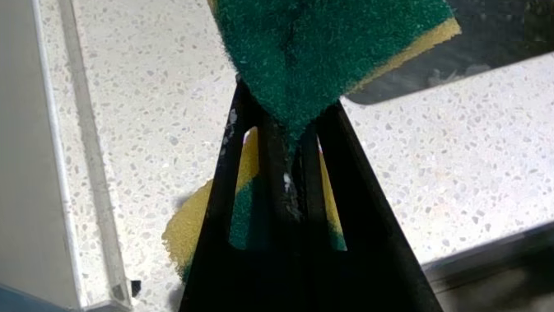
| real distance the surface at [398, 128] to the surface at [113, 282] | 18 centimetres |
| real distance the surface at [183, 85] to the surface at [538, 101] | 22 centimetres |
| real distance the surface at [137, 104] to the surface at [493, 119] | 22 centimetres |
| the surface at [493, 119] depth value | 33 centimetres |
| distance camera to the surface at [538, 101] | 34 centimetres |
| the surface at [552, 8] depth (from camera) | 54 centimetres |
